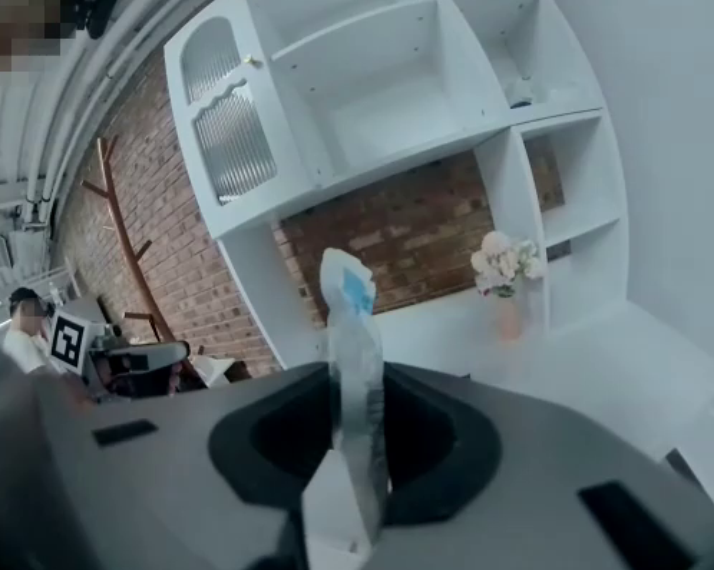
the surface at (536,360) depth value: 41.9 centimeters
the surface at (194,231) or the surface at (519,387) in front: the surface at (519,387)
the surface at (433,119) vs the surface at (349,431) nearer camera: the surface at (349,431)
lens-to-surface at (363,110) distance: 50.5 centimeters
depth to the surface at (377,202): 68.1 centimeters
line length the surface at (536,360) to the surface at (194,231): 131.2 centimeters
